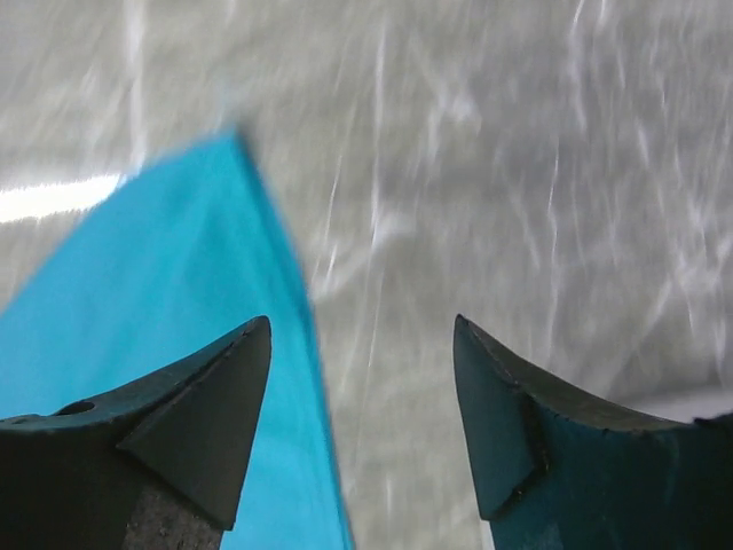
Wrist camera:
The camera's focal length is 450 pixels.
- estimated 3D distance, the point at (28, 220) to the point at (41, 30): 0.086 meters.
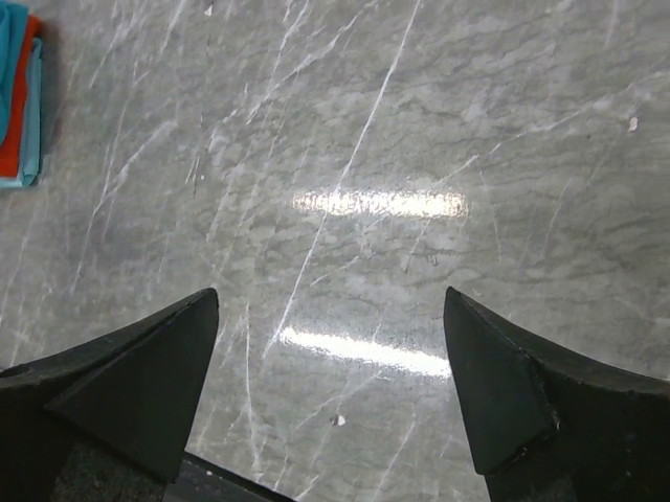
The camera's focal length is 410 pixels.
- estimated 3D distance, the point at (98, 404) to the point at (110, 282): 0.419 meters.
